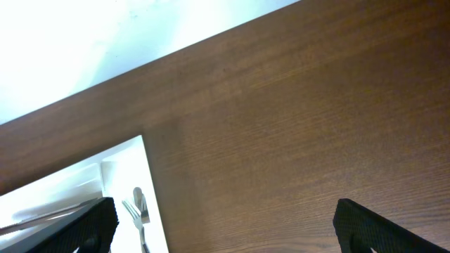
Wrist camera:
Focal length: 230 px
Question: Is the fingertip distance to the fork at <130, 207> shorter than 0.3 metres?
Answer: No.

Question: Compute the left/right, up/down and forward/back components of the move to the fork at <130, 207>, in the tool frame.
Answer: 0.169 metres to the left, 0.234 metres down and 0.238 metres forward.

